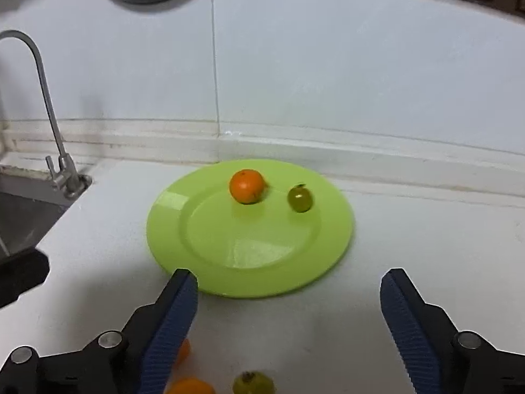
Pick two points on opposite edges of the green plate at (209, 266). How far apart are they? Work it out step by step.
Real size ~ 21.8 cm
Edge pixels: (145, 229), (354, 229)
Apparent size = 354 - 145 = 209 px
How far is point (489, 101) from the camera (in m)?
0.37
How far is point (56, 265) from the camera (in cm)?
29.2
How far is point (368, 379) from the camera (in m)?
0.22
